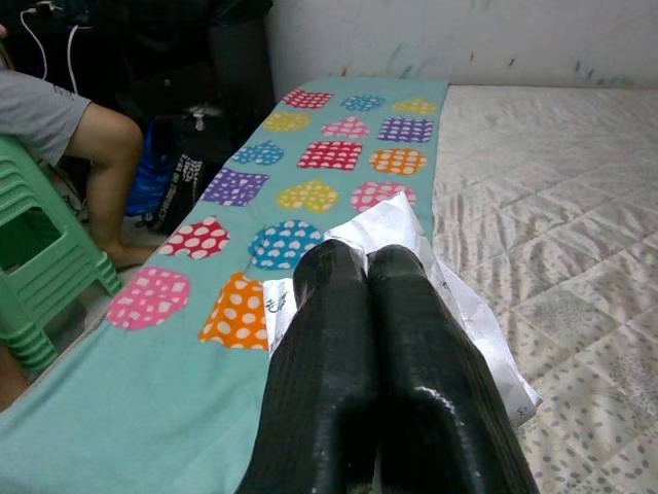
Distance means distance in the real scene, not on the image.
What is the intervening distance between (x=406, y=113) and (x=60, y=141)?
2.779 feet

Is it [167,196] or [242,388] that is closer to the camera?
[242,388]

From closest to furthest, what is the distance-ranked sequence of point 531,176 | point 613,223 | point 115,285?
point 613,223, point 531,176, point 115,285

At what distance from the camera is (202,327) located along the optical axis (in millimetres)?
572

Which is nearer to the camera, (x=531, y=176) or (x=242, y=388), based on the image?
(x=242, y=388)

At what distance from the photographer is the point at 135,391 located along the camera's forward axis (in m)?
0.495

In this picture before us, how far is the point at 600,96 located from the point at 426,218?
812mm

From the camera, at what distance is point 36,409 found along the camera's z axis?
1.593ft

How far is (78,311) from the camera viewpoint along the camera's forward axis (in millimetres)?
1151

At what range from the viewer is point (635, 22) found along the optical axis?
114.4 cm

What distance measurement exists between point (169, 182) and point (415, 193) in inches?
32.92

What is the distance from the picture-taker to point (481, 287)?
0.605m

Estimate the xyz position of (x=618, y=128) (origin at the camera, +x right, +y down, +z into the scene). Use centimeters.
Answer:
(69.1, -27.4, 100.0)

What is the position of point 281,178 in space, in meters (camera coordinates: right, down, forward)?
(-0.100, -0.137, 0.897)

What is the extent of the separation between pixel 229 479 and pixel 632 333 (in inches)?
19.73

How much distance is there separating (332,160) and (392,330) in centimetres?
90.1

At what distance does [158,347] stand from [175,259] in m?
0.189

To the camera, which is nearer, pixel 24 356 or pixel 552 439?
pixel 552 439

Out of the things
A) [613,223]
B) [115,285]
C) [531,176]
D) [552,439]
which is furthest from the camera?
[115,285]

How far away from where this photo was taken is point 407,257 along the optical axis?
92 mm

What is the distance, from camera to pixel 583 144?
94.5cm

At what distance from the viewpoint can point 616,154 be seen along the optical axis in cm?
89.7

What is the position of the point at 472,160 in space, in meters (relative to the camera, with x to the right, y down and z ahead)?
(0.313, -0.181, 0.914)
